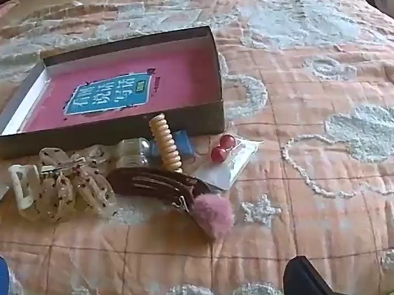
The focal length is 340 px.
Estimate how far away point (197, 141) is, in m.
0.378
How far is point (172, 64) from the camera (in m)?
0.510
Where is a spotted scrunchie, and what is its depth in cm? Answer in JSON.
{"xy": [66, 193], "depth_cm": 32.7}
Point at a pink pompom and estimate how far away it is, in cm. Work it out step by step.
Location: (213, 216)
Endpoints: (199, 195), (230, 231)
Apparent size = √((230 - 199)² + (231 - 195)²) = 48 px
Actual size ≈ 4.1 cm
Distance from the camera = focal length · actual size / apparent size = 340 · 4.1 / 48 = 29.0 cm
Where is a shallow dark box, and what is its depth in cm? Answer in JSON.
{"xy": [116, 136], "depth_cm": 39.3}
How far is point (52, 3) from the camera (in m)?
1.080
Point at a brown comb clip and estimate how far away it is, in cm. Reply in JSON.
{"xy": [154, 183], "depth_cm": 33.3}
